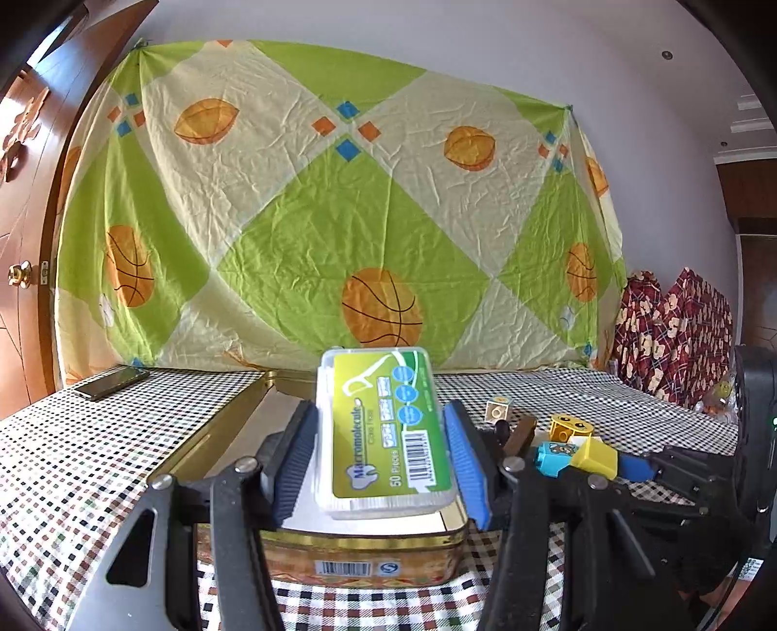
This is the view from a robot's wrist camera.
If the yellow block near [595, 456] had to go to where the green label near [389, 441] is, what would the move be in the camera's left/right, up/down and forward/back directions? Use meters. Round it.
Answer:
0.13 m left, 0.04 m up and 0.03 m back
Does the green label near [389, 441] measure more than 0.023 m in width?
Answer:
yes
